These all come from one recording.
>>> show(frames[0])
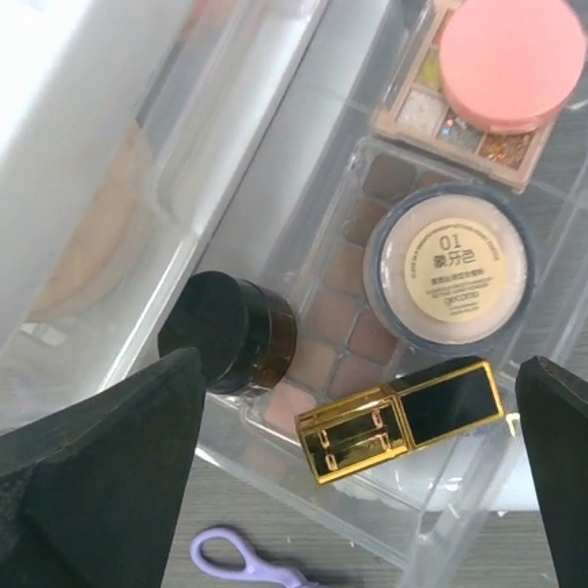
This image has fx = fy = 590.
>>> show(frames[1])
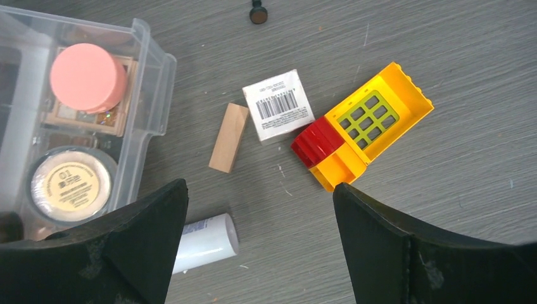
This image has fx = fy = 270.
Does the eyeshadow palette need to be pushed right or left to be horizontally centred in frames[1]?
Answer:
Right.
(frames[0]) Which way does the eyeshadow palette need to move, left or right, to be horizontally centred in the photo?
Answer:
Left.
